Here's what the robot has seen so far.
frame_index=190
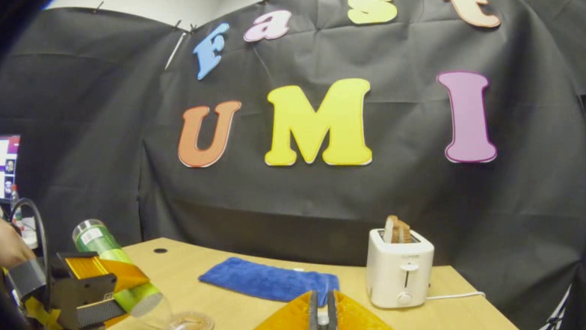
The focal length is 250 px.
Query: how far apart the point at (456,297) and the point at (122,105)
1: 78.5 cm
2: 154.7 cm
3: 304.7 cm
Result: 2: 154.7 cm
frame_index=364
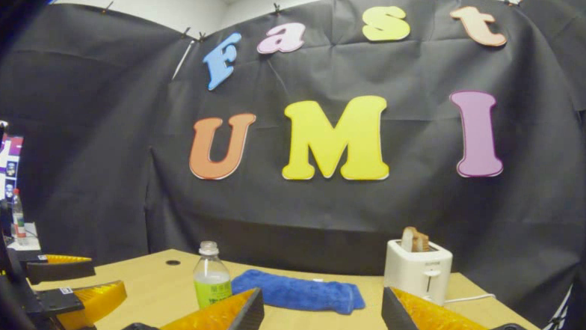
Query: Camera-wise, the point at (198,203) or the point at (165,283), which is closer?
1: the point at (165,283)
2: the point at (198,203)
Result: 1: the point at (165,283)
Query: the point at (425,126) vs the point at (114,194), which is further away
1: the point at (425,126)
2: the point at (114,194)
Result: 2: the point at (114,194)
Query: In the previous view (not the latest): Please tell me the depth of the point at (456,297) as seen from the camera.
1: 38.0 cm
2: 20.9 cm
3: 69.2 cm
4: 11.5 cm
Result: 1: 38.0 cm
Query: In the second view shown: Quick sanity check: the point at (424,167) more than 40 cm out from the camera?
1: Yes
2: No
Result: 1: Yes
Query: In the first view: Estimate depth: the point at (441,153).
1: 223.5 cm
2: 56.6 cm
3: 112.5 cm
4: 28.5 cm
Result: 2: 56.6 cm
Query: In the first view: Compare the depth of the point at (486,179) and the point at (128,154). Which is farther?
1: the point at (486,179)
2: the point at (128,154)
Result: 2: the point at (128,154)
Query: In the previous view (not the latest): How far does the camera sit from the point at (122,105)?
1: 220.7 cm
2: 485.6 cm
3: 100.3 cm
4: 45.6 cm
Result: 3: 100.3 cm
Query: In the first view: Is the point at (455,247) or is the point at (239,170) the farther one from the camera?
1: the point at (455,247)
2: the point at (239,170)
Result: 2: the point at (239,170)
